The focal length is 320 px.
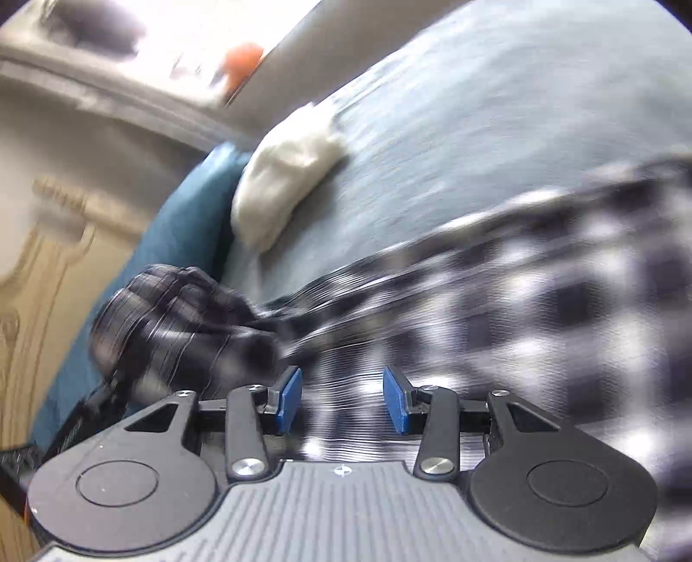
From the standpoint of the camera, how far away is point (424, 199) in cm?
27.6

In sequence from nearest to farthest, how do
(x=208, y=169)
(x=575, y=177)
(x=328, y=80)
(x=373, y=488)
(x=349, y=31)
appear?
(x=373, y=488), (x=575, y=177), (x=208, y=169), (x=349, y=31), (x=328, y=80)

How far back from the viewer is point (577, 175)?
0.167m

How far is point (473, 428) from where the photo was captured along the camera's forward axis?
0.082 m

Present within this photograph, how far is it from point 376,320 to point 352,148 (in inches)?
10.94

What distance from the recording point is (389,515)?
0.142ft

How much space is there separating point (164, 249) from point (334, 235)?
16.25 inches

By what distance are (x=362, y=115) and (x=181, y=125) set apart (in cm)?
102.9

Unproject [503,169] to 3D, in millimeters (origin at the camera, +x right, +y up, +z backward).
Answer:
(124, 104, -219)

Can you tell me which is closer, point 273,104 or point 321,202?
point 321,202

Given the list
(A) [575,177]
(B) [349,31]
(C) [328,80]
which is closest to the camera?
(A) [575,177]

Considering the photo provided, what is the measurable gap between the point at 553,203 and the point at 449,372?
0.132m

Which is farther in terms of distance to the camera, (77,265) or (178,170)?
(178,170)

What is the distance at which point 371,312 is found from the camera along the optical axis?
0.853 feet

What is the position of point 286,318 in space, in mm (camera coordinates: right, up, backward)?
(-68, -21, -353)

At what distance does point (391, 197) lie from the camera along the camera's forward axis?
314 mm

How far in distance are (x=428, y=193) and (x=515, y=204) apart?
0.094 metres

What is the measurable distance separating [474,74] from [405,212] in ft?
0.633

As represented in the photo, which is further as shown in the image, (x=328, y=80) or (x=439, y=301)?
(x=328, y=80)

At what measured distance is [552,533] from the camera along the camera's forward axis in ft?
0.110

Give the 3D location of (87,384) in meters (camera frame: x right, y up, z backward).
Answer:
(-0.563, -0.184, -0.508)

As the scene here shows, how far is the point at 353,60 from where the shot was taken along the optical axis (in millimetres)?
932

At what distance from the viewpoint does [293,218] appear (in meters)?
0.477
